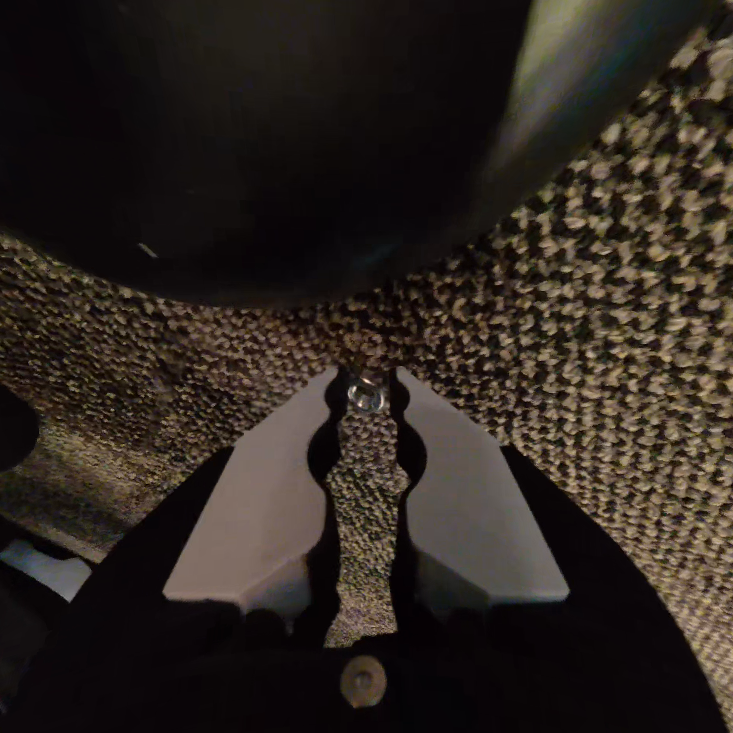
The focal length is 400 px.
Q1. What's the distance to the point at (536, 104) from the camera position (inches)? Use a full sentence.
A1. The depth of the point at (536, 104) is 2.9 in.

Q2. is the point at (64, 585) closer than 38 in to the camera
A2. yes

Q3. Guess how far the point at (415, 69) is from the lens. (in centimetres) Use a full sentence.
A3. The point at (415, 69) sits 7.3 cm from the camera.

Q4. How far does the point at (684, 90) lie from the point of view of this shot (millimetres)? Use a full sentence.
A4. From where the picture was taken, the point at (684, 90) is about 85 mm away.

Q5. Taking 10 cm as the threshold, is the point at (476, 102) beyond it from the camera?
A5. no

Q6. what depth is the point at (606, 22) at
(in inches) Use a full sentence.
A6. In camera coordinates, the point at (606, 22) has a depth of 2.6 in.

